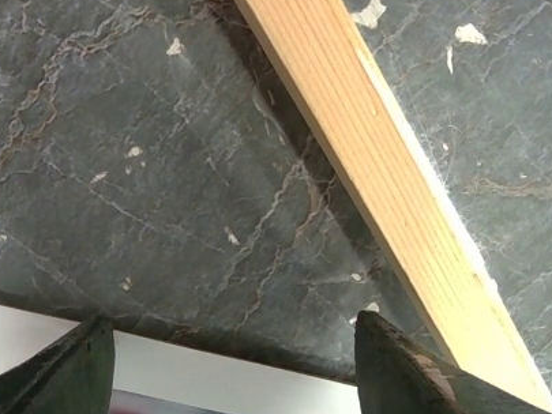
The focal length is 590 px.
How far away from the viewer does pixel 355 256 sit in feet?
0.514

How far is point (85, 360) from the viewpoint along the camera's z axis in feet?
0.374

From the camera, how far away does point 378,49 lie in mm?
145

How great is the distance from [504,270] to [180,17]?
10.7 cm

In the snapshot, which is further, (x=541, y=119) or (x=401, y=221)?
(x=541, y=119)

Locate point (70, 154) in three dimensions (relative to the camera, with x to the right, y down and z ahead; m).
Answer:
(-0.050, -0.013, 0.141)

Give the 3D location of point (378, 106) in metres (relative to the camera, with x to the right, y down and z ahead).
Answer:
(0.021, -0.021, 0.126)

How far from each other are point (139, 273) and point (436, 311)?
2.93 inches

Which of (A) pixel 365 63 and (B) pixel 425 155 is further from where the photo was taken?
(B) pixel 425 155

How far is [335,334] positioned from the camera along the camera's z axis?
0.161m

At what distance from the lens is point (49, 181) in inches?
5.59

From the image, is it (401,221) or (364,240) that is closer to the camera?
(401,221)

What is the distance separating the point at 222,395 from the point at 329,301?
39 millimetres

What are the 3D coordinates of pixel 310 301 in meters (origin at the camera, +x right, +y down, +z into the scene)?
(0.009, 0.026, 0.158)

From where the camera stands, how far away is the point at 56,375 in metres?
0.098

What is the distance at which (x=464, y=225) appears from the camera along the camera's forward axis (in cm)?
15.8

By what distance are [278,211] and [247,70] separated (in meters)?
0.036

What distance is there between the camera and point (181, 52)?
139 millimetres

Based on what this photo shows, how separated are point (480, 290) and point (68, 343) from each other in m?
0.094

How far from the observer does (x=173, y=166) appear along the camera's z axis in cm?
14.5
